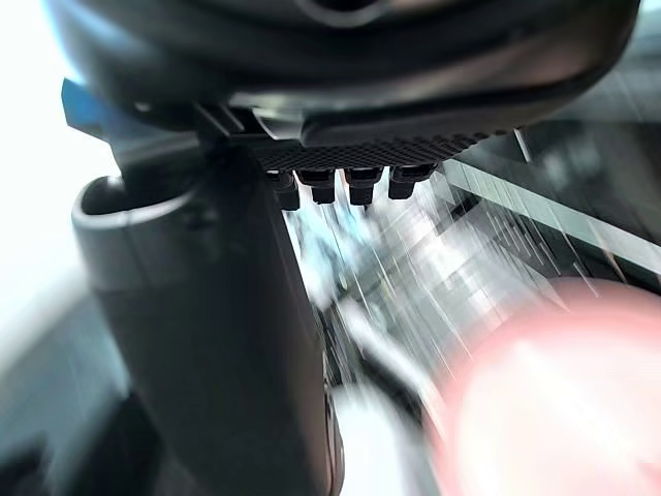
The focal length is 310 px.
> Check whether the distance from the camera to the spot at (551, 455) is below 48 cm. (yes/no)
Yes
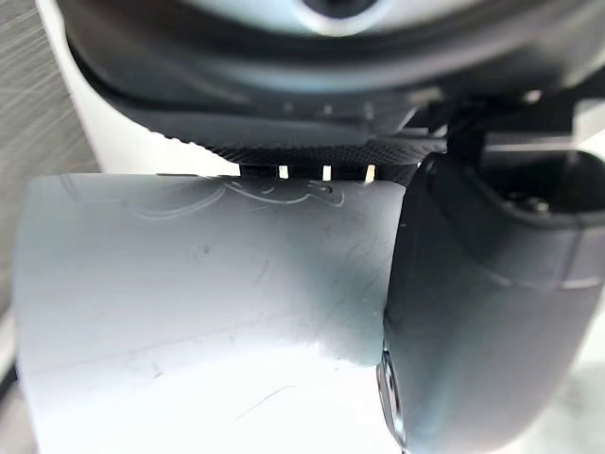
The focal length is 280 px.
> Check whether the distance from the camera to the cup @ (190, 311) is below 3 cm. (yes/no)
No
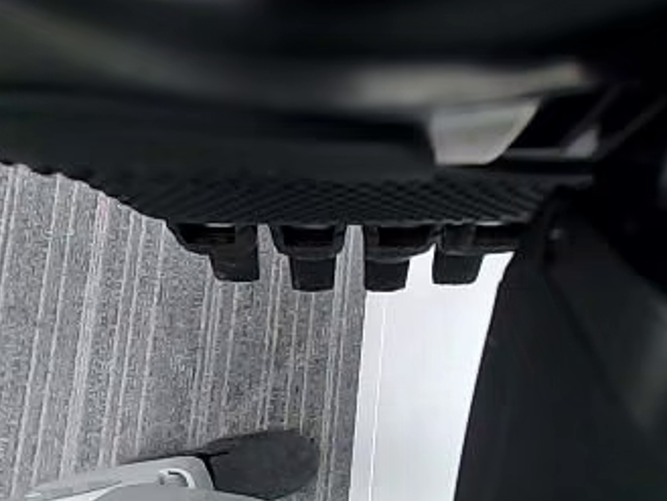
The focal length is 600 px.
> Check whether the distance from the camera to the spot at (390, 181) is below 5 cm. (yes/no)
No
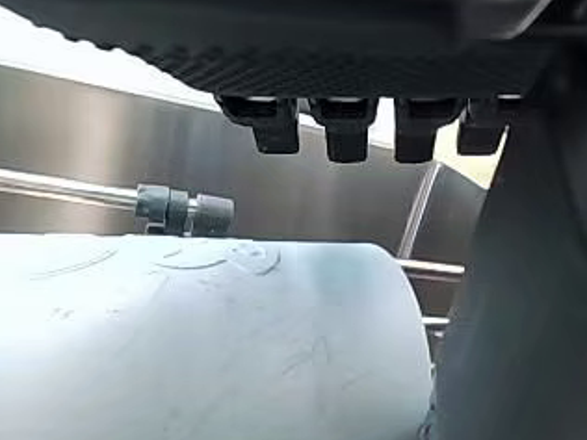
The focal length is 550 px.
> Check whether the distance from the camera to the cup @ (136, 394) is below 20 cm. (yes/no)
Yes
